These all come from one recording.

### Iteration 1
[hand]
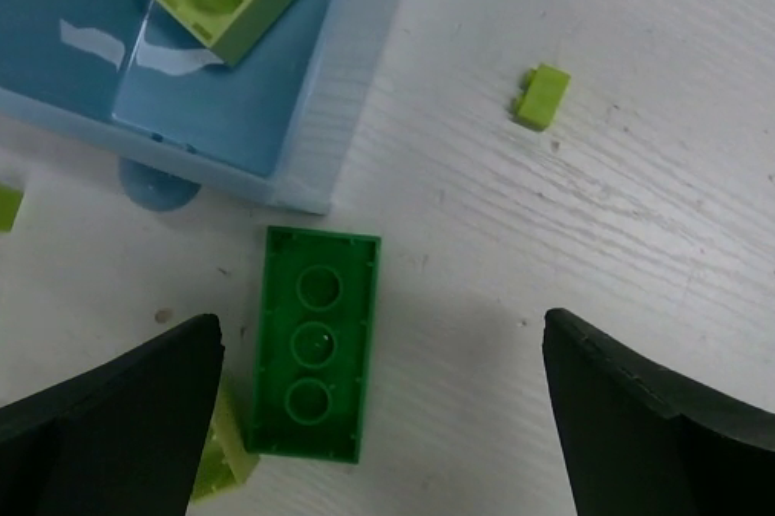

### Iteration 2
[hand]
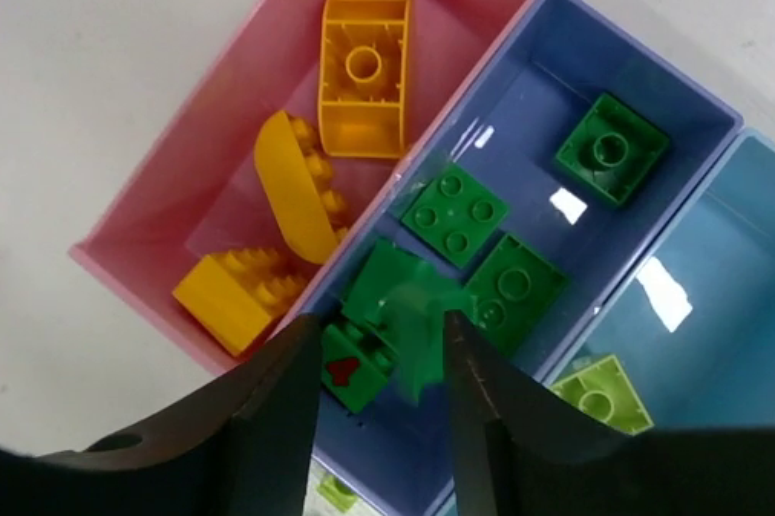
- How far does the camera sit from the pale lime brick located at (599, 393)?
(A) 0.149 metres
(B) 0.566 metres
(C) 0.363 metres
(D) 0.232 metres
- (D)
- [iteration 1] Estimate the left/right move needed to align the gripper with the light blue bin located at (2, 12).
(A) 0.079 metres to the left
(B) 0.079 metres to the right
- (A)
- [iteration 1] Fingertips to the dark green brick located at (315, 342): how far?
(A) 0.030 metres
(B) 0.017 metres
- (A)
